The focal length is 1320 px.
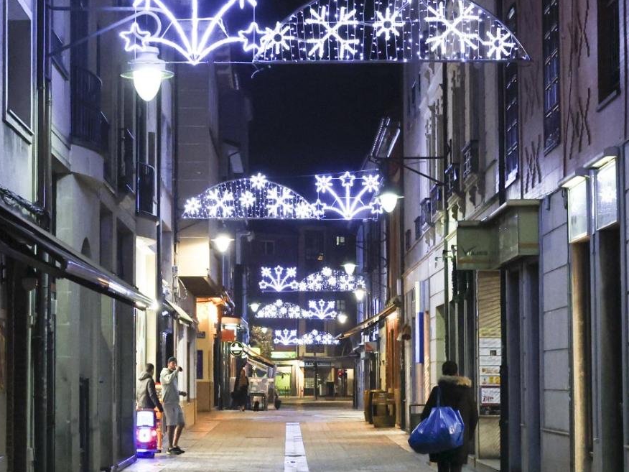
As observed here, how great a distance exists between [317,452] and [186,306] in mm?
16973

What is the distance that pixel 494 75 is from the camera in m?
20.9

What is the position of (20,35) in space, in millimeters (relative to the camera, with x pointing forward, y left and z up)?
(14605, 3268, 2227)

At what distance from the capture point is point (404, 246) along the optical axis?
36.2m

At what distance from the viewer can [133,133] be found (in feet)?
77.2

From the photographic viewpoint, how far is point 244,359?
68506mm

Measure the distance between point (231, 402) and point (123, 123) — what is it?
1460 inches

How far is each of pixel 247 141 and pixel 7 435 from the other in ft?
184

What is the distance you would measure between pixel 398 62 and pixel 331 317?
55.1 meters

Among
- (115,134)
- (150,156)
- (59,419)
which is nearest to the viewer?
(59,419)

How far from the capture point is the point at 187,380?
3965 centimetres

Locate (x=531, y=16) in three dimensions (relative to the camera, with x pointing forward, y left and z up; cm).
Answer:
(1778, -292, 295)

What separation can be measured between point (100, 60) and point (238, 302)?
2023 inches

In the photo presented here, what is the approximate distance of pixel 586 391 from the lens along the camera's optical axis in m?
14.9

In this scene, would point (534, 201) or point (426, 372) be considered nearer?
point (534, 201)

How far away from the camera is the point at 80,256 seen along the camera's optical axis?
13.7m

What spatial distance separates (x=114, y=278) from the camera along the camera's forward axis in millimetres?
14327

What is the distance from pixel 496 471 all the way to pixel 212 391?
31.8m

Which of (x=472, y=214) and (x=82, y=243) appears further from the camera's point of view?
(x=472, y=214)

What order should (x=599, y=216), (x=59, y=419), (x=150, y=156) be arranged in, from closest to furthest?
(x=599, y=216) → (x=59, y=419) → (x=150, y=156)

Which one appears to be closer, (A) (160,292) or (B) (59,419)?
(B) (59,419)

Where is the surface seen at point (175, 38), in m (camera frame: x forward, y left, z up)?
(22.83, 2.41, 3.43)

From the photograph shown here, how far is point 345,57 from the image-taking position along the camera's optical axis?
15.2 metres
